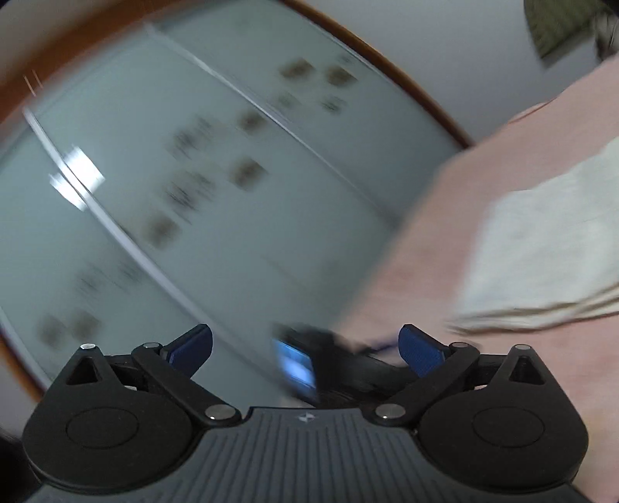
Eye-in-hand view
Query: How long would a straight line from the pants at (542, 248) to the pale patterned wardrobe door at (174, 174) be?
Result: approx. 105.3 cm
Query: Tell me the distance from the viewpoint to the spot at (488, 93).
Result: approx. 109.9 cm
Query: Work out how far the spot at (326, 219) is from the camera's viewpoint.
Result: approx. 111.0 cm
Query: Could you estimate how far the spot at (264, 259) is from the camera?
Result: approx. 100.0 cm
